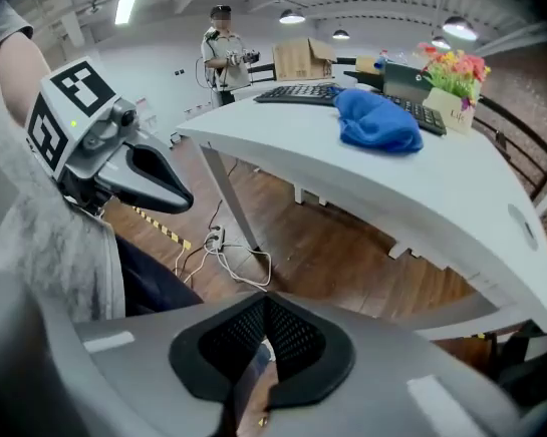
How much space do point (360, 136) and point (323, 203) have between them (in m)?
0.977

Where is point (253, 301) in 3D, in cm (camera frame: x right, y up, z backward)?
(-1.3, -5.5, -9.3)

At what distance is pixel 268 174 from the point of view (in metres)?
1.417

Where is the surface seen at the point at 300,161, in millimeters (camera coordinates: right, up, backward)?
(29, 60, -155)

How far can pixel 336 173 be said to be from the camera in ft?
0.435

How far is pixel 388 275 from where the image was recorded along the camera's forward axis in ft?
2.269

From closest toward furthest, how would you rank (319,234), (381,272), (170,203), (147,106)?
(170,203) → (381,272) → (319,234) → (147,106)

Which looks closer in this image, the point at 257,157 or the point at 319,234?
the point at 257,157

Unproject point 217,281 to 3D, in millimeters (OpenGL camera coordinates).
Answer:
(-334, -376, -834)

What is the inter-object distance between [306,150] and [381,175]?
0.076 m

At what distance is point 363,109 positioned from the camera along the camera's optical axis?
0.154 meters

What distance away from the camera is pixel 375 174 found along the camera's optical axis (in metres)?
0.110

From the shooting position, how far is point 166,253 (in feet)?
3.286

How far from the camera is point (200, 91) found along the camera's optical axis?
246.7 cm

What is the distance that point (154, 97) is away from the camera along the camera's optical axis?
1.906m

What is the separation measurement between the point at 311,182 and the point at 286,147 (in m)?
0.048

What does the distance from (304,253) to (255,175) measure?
35.95 inches

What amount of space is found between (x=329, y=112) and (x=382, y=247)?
2.880 ft

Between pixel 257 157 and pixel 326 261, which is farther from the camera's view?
pixel 326 261

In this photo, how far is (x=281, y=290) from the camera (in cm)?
75.2

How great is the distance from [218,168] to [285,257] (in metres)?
0.609

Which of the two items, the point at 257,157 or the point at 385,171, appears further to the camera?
the point at 257,157

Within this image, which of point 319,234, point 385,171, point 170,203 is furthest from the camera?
point 319,234
